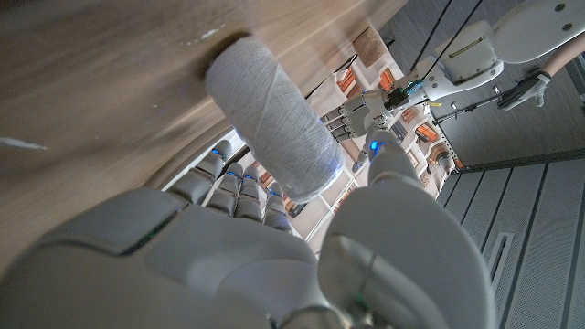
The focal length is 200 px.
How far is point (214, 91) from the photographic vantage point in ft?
0.410

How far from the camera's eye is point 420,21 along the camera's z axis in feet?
5.591

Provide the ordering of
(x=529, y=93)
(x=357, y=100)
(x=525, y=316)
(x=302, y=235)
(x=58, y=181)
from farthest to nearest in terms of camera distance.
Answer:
1. (x=525, y=316)
2. (x=529, y=93)
3. (x=302, y=235)
4. (x=357, y=100)
5. (x=58, y=181)

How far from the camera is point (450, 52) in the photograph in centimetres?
32.8

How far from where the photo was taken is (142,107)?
0.360 feet

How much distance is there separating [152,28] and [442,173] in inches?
55.94

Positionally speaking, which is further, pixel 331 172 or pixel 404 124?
pixel 404 124

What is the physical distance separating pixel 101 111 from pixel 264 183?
676mm

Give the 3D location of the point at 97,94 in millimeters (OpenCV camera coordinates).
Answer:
(-77, -28, 82)

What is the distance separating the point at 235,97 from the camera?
4.70 inches

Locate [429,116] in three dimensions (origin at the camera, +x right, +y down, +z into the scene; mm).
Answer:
(795, -277, 1146)

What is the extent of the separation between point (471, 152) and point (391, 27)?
52.63 inches

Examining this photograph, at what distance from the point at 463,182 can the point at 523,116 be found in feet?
2.265

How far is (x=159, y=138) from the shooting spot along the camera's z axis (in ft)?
0.512

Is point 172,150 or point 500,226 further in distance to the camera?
point 500,226

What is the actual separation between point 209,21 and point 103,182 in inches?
5.23

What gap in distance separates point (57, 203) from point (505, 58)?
1.644 feet

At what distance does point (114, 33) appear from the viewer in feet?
0.220

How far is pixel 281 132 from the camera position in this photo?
12.0cm

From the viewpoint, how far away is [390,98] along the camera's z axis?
40.3 centimetres

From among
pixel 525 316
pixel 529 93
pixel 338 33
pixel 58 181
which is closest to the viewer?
pixel 58 181

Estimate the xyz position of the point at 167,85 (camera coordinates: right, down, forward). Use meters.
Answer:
(-0.066, -0.042, 0.110)

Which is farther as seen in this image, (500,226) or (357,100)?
(500,226)
